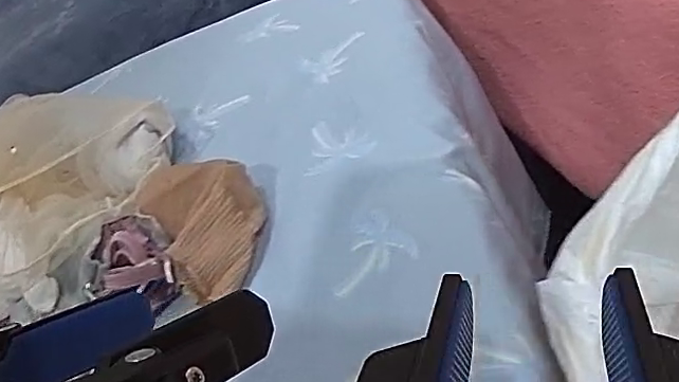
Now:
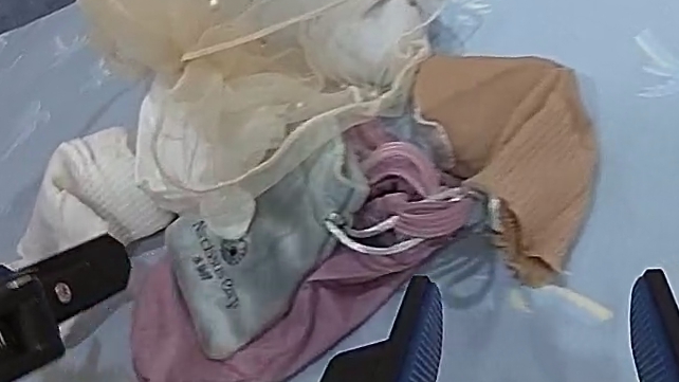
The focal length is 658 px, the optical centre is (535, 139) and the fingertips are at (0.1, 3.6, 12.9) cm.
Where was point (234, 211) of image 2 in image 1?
[45, 292]
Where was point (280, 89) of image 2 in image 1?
[62, 204]
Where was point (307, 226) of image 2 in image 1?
[79, 295]
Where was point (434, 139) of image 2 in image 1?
[150, 227]
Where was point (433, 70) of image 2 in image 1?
[153, 178]
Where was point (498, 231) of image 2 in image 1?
[184, 285]
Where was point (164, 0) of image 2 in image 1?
out of view
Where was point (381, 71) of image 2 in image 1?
[132, 182]
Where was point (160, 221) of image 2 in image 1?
[6, 306]
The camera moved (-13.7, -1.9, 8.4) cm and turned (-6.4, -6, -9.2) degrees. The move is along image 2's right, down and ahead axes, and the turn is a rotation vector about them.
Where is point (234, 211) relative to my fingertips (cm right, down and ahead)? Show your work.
Same point in image 1: (45, 292)
Lens distortion: too large to triangulate
Estimated depth ≈ 24.1 cm
Right of the camera ≈ -12.0 cm
Down from the camera ≈ 2.8 cm
Offset = (right, down, depth) − fingertips = (-12.0, 2.8, 24.1) − (0.1, 3.6, 12.9) = (-12.1, -0.8, 11.2) cm
Is that point where the fingertips would close? no
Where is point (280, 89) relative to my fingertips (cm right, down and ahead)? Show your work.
Same point in image 1: (62, 204)
Lens distortion: too large to triangulate
Estimated depth ≈ 24.5 cm
Right of the camera ≈ -10.0 cm
Down from the camera ≈ -2.0 cm
Offset = (right, down, depth) − fingertips = (-10.0, -2.0, 24.5) − (0.1, 3.6, 12.9) = (-10.1, -5.6, 11.6) cm
Is that point where the fingertips would close? no
